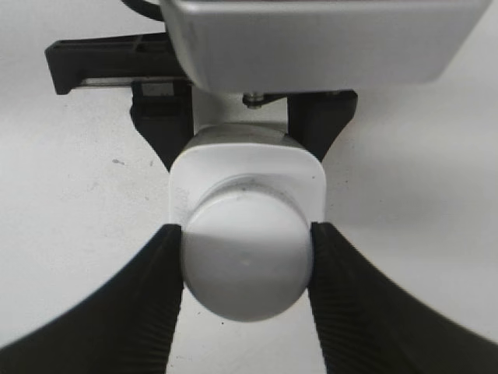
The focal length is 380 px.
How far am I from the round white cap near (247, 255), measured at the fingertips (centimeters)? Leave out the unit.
1.5
